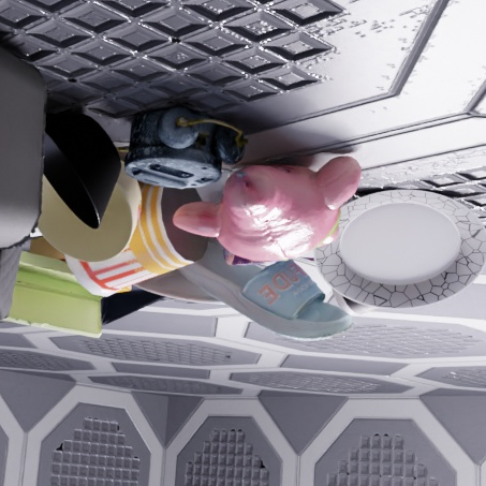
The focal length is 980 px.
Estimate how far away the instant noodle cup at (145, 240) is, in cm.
107.4
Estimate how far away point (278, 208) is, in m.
0.907
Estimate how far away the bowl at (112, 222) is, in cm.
99.5
